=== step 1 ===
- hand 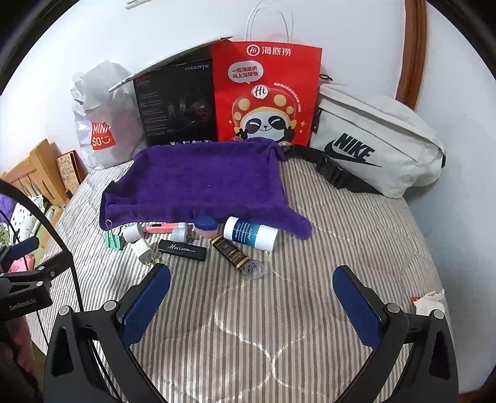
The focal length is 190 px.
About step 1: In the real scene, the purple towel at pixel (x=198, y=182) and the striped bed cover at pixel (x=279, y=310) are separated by 0.283 m, point to point.
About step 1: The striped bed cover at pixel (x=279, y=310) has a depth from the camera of 0.220 m.
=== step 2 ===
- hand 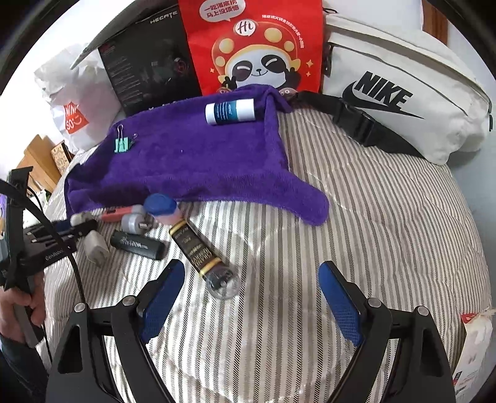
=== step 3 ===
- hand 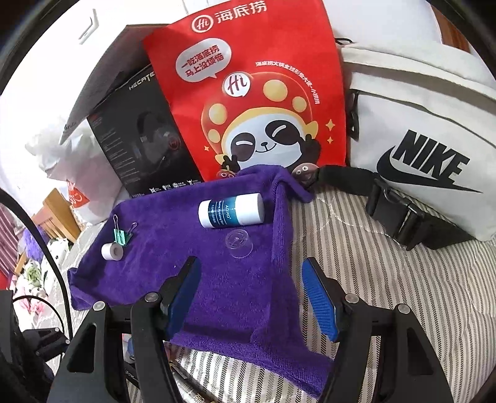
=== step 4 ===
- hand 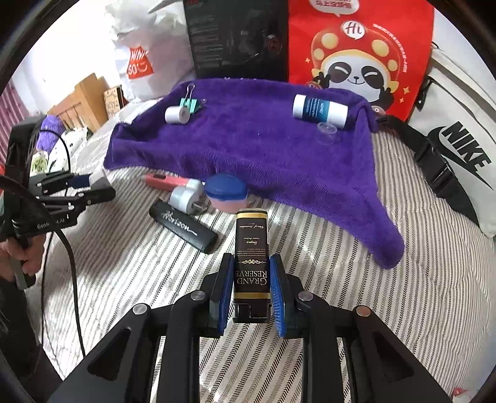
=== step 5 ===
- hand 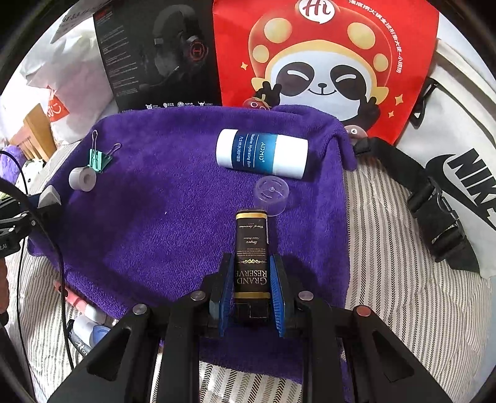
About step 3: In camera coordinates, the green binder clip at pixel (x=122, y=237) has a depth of 0.268 m.
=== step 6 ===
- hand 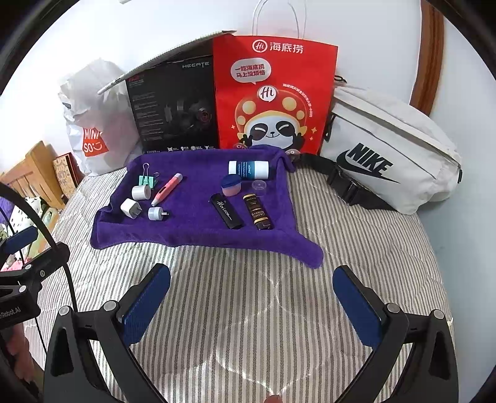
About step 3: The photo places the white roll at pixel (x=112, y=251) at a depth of 0.236 m.
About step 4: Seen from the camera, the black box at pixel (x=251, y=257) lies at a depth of 0.117 m.
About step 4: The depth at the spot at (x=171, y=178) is 0.188 m.
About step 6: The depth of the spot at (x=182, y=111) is 0.354 m.
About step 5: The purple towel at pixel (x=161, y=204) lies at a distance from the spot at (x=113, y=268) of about 0.072 m.
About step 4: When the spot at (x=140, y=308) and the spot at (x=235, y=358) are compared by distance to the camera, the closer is the spot at (x=140, y=308).
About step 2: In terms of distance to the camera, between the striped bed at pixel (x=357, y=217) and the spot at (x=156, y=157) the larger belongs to the spot at (x=156, y=157).
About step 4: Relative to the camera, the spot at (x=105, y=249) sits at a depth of 0.163 m.
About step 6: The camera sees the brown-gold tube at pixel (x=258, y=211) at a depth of 0.304 m.
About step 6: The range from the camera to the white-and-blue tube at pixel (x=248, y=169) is 0.346 m.
